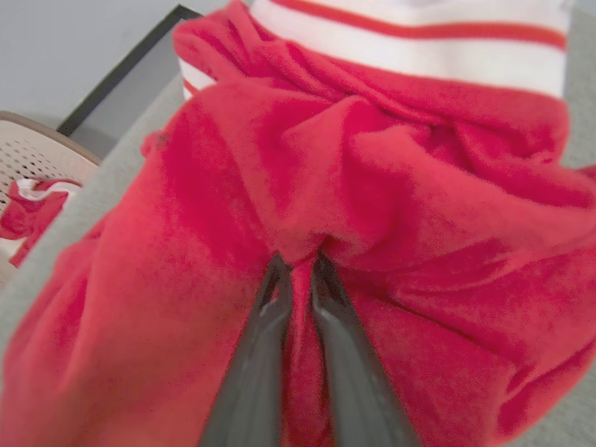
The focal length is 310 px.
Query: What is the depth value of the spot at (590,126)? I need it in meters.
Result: 0.16
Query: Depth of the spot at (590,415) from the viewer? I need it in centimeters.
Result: 12
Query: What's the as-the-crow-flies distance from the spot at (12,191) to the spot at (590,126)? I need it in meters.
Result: 0.66
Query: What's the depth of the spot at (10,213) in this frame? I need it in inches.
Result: 18
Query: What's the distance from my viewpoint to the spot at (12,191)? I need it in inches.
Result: 17
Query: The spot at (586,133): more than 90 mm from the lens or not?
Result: yes
